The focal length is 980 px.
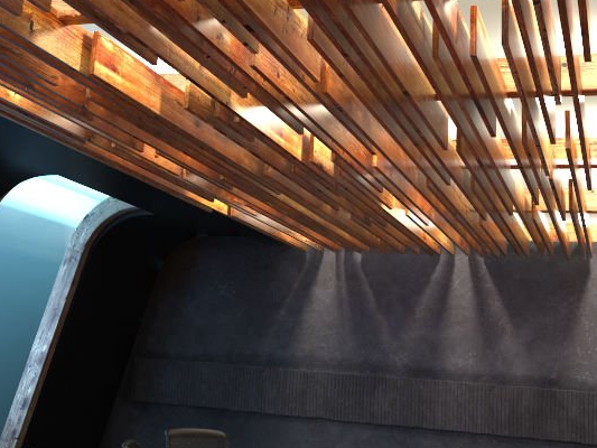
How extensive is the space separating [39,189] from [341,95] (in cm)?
669

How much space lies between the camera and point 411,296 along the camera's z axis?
9869mm

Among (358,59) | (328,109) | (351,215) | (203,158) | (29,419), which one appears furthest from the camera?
(29,419)

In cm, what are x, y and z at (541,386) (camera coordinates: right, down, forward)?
(220, 146, 940)

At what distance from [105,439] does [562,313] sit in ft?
15.9

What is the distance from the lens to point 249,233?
10.2m

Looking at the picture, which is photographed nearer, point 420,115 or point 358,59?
point 358,59

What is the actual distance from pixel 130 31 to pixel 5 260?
6778mm

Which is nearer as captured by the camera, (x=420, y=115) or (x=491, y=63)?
(x=491, y=63)

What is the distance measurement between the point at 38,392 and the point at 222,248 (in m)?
2.49

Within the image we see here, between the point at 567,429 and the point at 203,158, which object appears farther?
the point at 567,429

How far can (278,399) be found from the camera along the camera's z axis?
397 inches

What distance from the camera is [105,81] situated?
14.4 ft

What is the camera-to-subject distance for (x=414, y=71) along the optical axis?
449 cm

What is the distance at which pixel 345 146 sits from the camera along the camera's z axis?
5.50 metres

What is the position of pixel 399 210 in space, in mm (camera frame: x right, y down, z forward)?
(789, -119, 7894)

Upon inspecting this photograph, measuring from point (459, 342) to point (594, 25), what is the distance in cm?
495

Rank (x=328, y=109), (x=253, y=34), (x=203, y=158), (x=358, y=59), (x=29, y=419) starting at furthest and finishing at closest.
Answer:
(x=29, y=419) > (x=203, y=158) > (x=328, y=109) > (x=358, y=59) > (x=253, y=34)

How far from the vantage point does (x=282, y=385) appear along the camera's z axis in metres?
10.1

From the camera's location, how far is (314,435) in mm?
9931

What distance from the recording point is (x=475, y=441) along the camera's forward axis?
9.49 meters

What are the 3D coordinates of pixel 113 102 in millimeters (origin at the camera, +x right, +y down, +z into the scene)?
(-919, -603, 4806)

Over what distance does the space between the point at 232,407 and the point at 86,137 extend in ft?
17.0
